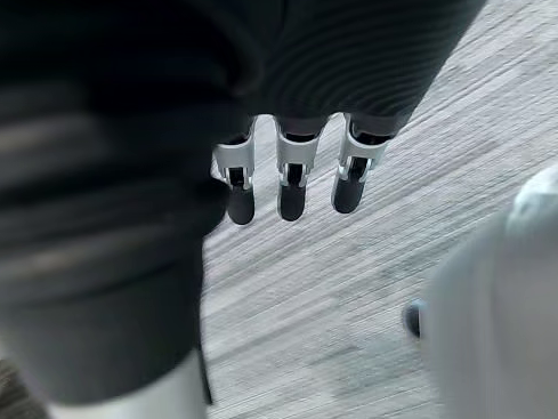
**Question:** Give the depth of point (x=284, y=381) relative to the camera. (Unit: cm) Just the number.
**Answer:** 58.8

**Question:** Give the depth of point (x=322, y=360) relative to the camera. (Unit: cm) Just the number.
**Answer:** 55.9

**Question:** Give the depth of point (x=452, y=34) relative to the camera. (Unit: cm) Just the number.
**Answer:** 6.4

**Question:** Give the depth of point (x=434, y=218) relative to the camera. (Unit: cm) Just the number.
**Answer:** 50.5

